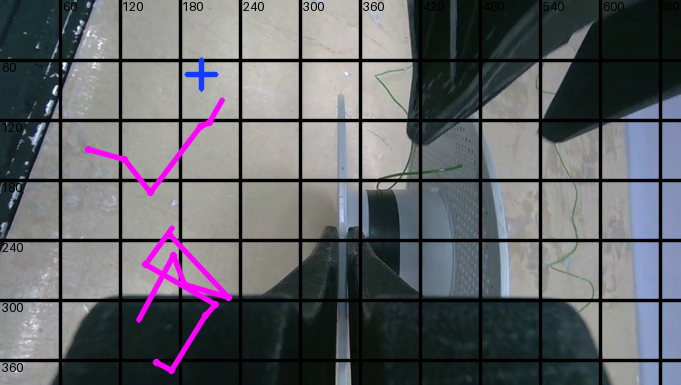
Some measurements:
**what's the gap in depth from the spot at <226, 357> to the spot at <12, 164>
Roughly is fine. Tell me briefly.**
Close to 213 mm.

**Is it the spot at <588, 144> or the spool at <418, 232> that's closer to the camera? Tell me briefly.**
Pretty sure it's the spool at <418, 232>.

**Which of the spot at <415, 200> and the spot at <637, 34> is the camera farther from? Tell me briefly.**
The spot at <415, 200>.

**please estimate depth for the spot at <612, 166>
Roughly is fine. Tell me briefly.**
524 mm, roughly.

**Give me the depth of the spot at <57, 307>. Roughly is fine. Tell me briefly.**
243 mm or so.

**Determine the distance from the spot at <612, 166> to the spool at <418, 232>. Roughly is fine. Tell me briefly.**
My estimate is 498 mm.

